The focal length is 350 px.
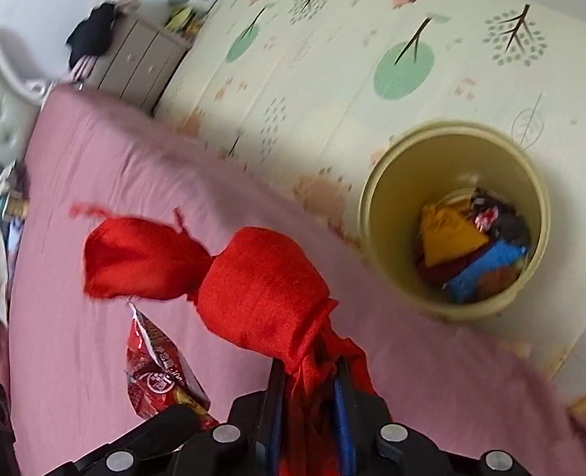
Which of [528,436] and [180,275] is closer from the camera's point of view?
[180,275]

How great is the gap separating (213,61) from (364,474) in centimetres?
156.6

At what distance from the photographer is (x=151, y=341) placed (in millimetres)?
161

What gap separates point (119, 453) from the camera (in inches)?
2.41

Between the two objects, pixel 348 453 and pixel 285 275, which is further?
pixel 285 275

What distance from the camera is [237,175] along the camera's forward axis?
1.959 ft

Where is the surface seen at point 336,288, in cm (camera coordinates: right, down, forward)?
(3.7, 4.2, 29.1)

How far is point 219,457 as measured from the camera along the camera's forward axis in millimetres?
64

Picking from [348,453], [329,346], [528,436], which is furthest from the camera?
[528,436]

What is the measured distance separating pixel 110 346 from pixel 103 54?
142.5cm

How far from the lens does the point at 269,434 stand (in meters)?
0.075

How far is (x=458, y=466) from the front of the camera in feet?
0.205

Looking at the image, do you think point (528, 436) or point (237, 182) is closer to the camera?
point (528, 436)

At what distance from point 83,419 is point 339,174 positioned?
2.576 feet

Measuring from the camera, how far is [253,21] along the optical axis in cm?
125.6

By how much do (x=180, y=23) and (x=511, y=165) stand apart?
67.53 inches

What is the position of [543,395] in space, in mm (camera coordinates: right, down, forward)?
(229, 136, 230)

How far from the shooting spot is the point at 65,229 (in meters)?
0.643

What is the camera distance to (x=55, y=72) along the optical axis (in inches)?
53.74

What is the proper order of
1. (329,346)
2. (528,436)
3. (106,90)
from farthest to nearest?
(106,90) > (528,436) > (329,346)

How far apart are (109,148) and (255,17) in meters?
1.048

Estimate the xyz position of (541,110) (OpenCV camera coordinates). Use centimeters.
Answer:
(53.6, -30.3, 58.5)

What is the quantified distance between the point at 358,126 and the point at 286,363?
2.753ft
